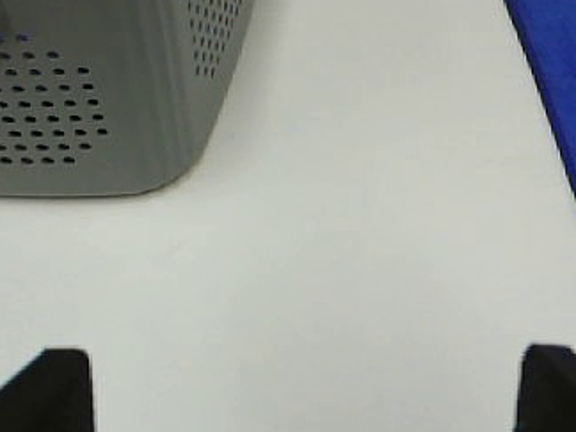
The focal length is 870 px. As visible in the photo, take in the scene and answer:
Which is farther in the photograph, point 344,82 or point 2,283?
point 344,82

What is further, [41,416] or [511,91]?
[511,91]

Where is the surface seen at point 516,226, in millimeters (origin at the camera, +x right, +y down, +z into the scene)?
(116, 5, 444)

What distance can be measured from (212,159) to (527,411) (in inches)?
14.91

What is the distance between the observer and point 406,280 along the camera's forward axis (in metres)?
0.43

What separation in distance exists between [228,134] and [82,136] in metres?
0.10

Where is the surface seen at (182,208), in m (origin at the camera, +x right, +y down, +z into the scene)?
(-0.056, -0.004, 0.462)

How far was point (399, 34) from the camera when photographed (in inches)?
21.19

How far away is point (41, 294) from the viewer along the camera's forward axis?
0.43m

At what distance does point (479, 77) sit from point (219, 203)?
17.3 cm

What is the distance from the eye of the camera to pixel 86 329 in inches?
16.58

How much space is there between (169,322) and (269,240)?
0.215 ft

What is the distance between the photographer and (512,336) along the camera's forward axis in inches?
16.02

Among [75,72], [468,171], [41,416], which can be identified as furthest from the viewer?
[468,171]

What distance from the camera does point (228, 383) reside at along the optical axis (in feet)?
1.31

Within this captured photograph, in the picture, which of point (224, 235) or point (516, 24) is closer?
point (224, 235)

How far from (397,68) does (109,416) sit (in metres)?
0.26

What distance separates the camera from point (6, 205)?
1.543 feet

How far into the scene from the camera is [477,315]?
414 mm

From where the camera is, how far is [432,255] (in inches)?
17.18

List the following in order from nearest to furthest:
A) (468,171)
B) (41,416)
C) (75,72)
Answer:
(41,416)
(75,72)
(468,171)

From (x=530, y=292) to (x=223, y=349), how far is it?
0.15 metres

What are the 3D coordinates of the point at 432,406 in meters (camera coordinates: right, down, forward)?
(0.064, 0.083, 0.388)
